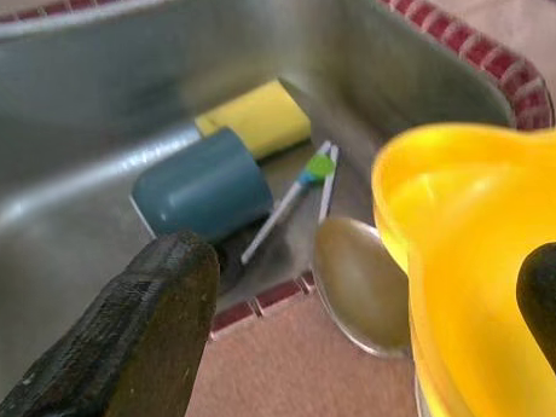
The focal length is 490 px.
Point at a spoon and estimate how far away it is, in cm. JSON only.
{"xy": [355, 287], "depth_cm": 16.7}
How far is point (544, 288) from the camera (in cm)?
9.2
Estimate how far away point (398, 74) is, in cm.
36.6
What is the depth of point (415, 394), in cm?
15.5
